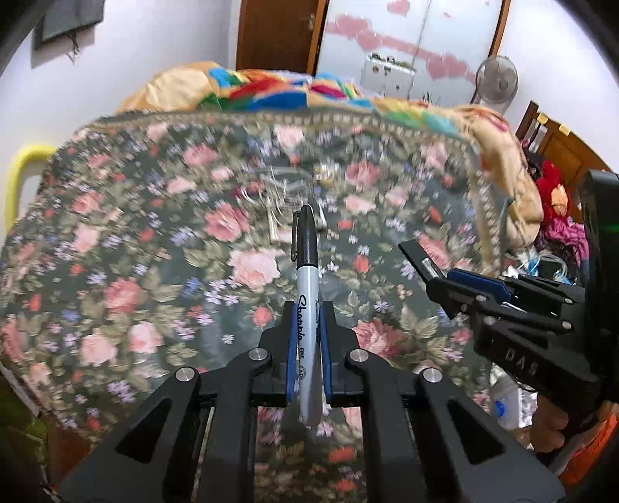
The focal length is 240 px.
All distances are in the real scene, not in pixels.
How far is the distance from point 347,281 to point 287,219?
10.4 cm

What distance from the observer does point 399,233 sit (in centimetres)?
29.6

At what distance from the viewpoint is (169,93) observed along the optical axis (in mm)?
417

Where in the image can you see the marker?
(307, 294)

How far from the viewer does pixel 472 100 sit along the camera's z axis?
4.514 feet

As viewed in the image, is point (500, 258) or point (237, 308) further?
point (500, 258)

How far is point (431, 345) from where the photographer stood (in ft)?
0.670

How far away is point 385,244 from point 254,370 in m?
0.242

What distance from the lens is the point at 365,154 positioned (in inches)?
13.96

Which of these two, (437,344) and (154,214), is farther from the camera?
(154,214)

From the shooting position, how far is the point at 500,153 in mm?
414

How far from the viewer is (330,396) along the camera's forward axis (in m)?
0.066

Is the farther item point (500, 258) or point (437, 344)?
point (500, 258)

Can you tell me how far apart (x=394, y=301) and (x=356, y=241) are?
8.6cm

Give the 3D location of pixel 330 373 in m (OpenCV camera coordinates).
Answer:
(0.007, 0.042, 0.072)

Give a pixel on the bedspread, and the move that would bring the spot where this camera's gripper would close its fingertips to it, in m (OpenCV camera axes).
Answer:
(127, 247), offset (-0.225, -0.037, 0.099)

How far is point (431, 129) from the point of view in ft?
1.270

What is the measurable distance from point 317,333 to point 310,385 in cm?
2.7

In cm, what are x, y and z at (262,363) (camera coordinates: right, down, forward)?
(-1.6, 3.9, 7.4)
